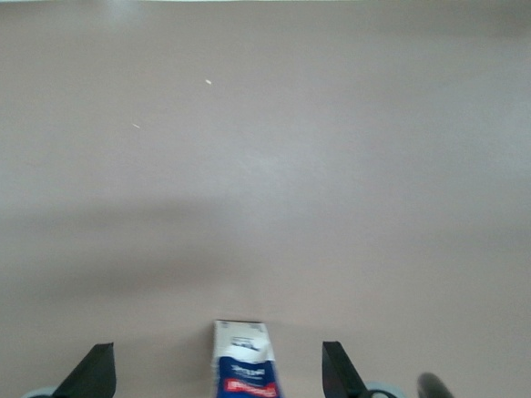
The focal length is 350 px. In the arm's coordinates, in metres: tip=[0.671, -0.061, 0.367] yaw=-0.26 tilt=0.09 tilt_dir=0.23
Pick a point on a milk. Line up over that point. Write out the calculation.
Milk: at (245, 383)
Where the gripper would land: (213, 242)
Error right in the image ~ 0.031 m
Error up in the image ~ -0.138 m
Image right, in the arm's axes = (cos(yaw), sin(yaw)) = (cos(-0.26), sin(-0.26)) = (0.966, -0.257)
Image up, in the arm's axes = (-sin(yaw), cos(yaw)) = (0.257, 0.966)
Move = error right * image right + error up * image up = 0.031 * (0.966, -0.257) + (-0.138) * (0.257, 0.966) = (-0.006, -0.141) m
New position = tip + move = (0.671, -0.061) + (-0.006, -0.141) = (0.665, -0.202) m
Length of the move = sqrt((-0.006)**2 + (-0.141)**2) = 0.141 m
Lined up before moving (within 0.02 m)? 0.141 >= 0.02, so no
